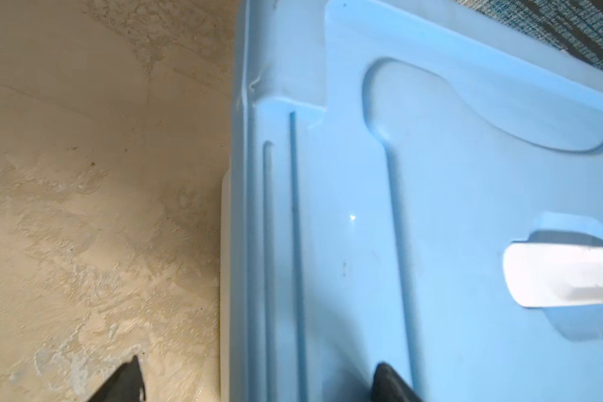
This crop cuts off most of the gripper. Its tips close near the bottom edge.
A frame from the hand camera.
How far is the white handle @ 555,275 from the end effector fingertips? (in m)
0.145
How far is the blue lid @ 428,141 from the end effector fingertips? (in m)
0.108
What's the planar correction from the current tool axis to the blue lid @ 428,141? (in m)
right 0.072, up 0.046
